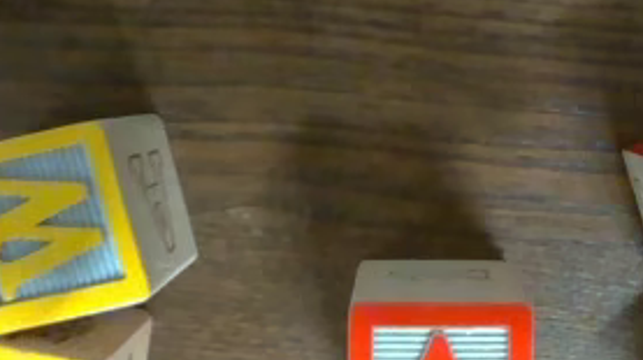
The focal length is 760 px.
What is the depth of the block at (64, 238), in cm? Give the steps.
Actual size ≈ 3.0 cm
Endpoints: (40, 134), (82, 315)
Size in pixels = sqrt((82 - 40)^2 + (315 - 134)^2) = 186 px
Distance from the camera = focal length * actual size / size in pixels = 760 * 3.0 / 186 = 12.3 cm
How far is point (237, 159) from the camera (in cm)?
15.0
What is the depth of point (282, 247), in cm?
15.3
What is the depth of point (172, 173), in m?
0.147
